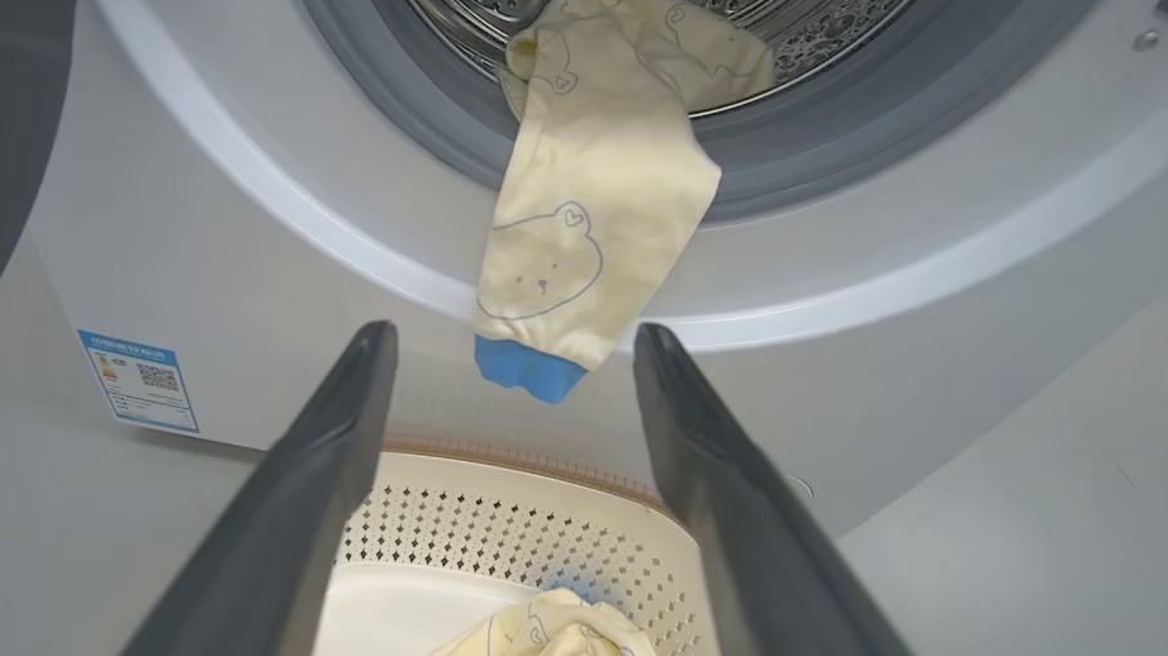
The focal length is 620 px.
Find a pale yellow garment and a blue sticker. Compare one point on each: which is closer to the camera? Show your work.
Pale yellow garment: pixel (628, 57), depth ~ 35.1 cm
Blue sticker: pixel (138, 370), depth ~ 40.2 cm
Compare the depths: 35.1 < 40.2
Answer: pale yellow garment
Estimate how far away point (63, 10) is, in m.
0.208
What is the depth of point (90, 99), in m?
0.263
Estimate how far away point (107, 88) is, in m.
0.259
